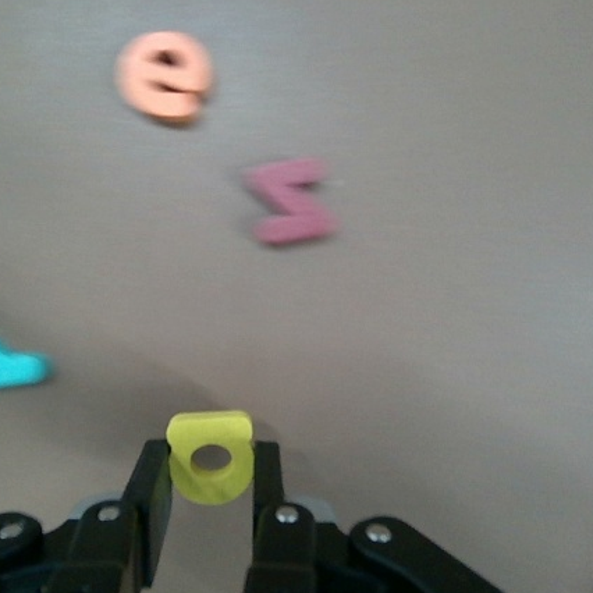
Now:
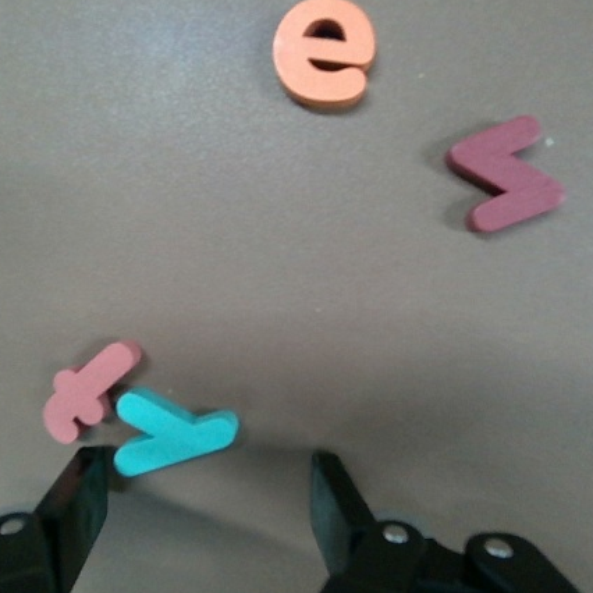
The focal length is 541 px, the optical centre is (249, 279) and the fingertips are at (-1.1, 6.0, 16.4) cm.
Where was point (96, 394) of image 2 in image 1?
out of view
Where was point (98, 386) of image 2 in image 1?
out of view
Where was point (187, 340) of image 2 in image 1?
[16, 288]
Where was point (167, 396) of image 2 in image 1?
out of view
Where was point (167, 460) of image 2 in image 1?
out of view
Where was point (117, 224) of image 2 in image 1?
out of view
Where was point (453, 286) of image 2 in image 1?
[238, 280]
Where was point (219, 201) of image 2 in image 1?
[64, 179]
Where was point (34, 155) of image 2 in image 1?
out of view
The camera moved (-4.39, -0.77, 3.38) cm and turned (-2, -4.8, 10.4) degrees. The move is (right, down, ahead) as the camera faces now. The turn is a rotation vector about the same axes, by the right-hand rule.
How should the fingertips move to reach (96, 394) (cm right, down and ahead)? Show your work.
In image 1: out of view, so can't triangulate
Depth ≈ 14.7 cm
Right of the camera = (x − centre x) × depth / focal length = (96 − 249) × 14.7 / 541 = -4.2 cm
Down from the camera = (y − centre y) × depth / focal length = (394 − 279) × 14.7 / 541 = 3.1 cm
Offset = (right, down, depth) − fingertips = (-4.2, 3.1, 14.7) − (-1.1, 6.0, 16.4) = (-3.1, -2.9, -1.7) cm
Between the fingers? no
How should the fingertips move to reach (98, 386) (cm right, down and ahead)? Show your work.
In image 1: out of view, so can't triangulate
Depth ≈ 14.7 cm
Right of the camera = (x − centre x) × depth / focal length = (98 − 249) × 14.7 / 541 = -4.1 cm
Down from the camera = (y − centre y) × depth / focal length = (386 − 279) × 14.7 / 541 = 2.9 cm
Offset = (right, down, depth) − fingertips = (-4.1, 2.9, 14.7) − (-1.1, 6.0, 16.4) = (-3.0, -3.1, -1.7) cm
Between the fingers? no
